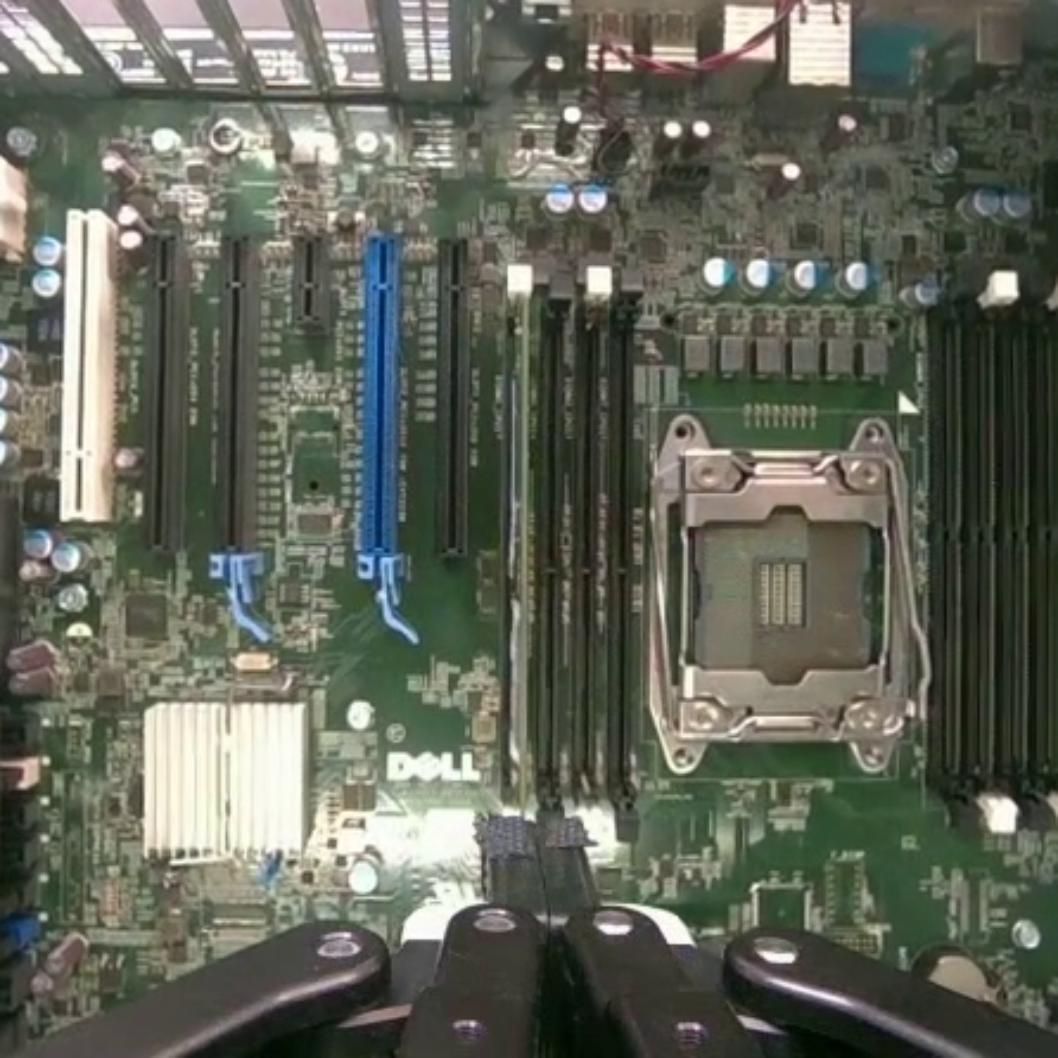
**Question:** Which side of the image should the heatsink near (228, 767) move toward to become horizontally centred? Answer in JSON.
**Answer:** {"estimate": "right"}

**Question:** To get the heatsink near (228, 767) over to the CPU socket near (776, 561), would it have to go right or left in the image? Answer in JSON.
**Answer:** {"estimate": "right"}

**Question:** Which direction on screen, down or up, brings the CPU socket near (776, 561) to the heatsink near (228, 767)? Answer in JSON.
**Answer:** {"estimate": "down"}

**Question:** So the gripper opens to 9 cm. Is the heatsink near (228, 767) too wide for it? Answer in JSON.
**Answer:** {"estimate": false}

